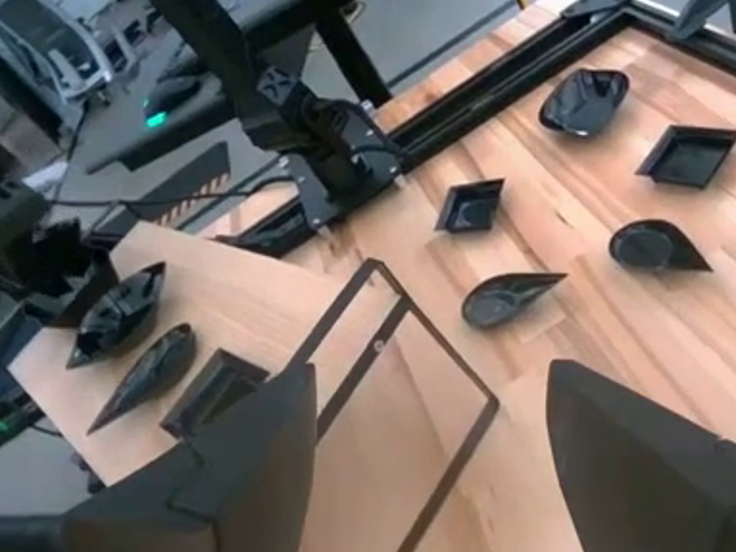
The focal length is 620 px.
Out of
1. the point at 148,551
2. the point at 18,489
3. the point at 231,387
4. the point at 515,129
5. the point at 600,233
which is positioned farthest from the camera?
the point at 18,489

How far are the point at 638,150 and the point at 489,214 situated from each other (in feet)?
0.478

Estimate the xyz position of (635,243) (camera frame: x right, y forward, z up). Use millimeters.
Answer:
(212, 489, 26)

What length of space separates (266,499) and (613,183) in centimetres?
54.4

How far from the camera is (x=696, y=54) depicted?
1.965ft

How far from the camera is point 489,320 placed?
51.7cm

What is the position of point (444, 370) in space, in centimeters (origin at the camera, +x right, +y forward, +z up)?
(6.4, 51.7, -7.8)

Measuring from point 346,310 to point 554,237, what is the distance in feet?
0.878

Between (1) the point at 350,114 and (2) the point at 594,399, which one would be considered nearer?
(2) the point at 594,399

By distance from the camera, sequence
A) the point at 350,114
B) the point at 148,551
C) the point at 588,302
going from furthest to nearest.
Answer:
the point at 350,114 > the point at 588,302 > the point at 148,551

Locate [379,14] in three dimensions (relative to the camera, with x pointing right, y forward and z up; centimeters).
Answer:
(6.5, 336.8, 141.1)

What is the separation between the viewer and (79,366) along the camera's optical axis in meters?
0.503

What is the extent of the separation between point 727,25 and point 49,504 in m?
2.296

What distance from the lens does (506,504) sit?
16.35 inches

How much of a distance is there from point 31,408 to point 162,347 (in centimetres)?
48.8

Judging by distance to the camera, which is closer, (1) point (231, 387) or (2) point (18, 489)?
(1) point (231, 387)

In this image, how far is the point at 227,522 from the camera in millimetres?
60

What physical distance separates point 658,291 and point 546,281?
0.082m

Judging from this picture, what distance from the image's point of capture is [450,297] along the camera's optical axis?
0.567 metres

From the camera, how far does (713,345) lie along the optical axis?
41.1 centimetres

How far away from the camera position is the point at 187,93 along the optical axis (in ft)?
3.710

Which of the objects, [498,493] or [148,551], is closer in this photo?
[148,551]

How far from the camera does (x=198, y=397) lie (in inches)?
15.77
